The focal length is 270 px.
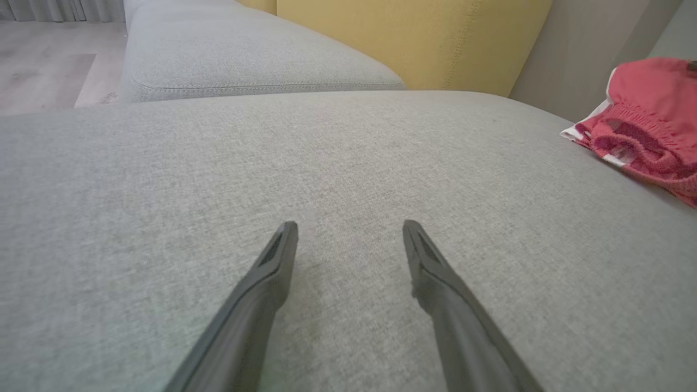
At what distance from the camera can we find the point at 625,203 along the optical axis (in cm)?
20.2

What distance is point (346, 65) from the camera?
546mm

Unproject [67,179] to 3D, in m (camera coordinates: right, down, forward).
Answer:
(-0.140, -0.014, 0.126)

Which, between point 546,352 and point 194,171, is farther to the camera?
point 194,171

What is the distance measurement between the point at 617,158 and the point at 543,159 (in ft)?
0.31

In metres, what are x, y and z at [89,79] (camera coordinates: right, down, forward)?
(-1.233, -0.613, 1.202)

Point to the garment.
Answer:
(648, 119)

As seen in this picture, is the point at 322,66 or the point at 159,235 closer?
the point at 159,235

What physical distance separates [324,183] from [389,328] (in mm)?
84

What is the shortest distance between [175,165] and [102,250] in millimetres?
62

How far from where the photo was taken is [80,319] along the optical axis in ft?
0.26

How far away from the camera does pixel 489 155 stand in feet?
0.70

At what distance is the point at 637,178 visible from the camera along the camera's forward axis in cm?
24.5

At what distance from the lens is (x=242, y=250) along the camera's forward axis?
0.11 m

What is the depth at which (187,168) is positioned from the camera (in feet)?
0.47

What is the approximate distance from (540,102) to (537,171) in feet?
2.19

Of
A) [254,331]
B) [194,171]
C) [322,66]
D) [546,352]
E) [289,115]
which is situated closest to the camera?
[254,331]

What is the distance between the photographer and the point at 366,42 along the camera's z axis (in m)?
0.78

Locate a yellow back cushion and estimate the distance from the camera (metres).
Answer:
(414,38), 0.638 metres
